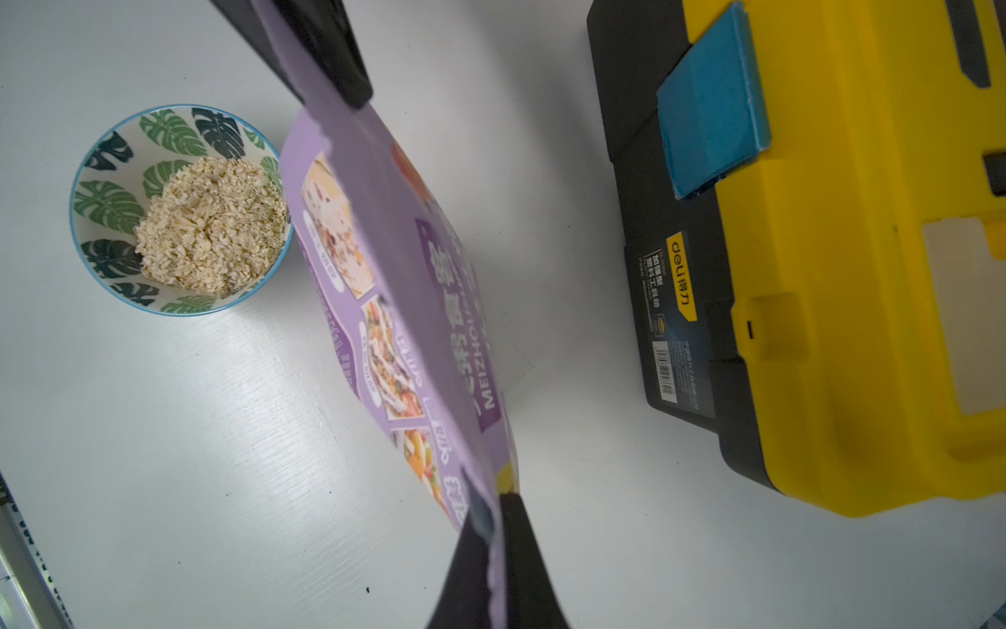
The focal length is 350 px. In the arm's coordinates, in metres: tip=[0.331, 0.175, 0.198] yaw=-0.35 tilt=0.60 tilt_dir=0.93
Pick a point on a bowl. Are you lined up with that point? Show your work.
Bowl: pixel (162, 138)
Spot straight below the gripper: (450, 404)
Gap right in the picture ≈ -0.190 m
Gap up in the picture ≈ 0.164 m
Picture right, in the arm's axes = (cos(yaw), sin(yaw)) = (cos(-0.35), sin(-0.35)) = (0.939, -0.343)
Picture up, in the arm's axes = (-sin(yaw), cos(yaw)) = (0.343, 0.939)
Move = gap right * picture right + gap up * picture up = -0.190 * (0.939, -0.343) + 0.164 * (0.343, 0.939) = (-0.122, 0.219) m
Target = tip + move = (0.331, 0.175) + (-0.122, 0.219) = (0.209, 0.394) m
Length of the move = sqrt((-0.122)^2 + 0.219^2) = 0.251 m
Lined up (within 0.02 m)? 0.251 >= 0.02, so no
